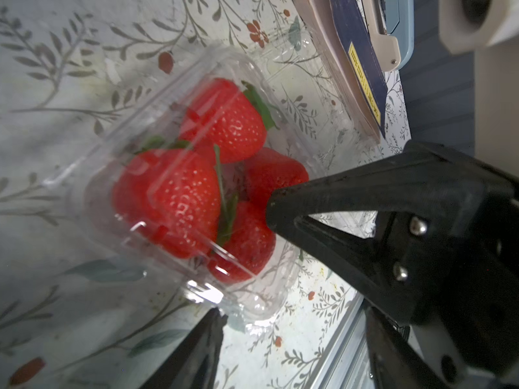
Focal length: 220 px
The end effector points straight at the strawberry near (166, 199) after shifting forty-five millimetres to the left and fifty-one millimetres up.
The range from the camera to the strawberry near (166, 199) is seventy-eight millimetres.
